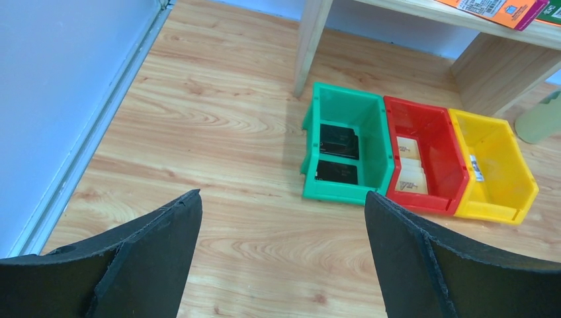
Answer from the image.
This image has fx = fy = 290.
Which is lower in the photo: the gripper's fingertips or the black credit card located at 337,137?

the gripper's fingertips

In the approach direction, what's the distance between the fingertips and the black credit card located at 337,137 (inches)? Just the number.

10.7

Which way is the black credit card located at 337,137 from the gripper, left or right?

right

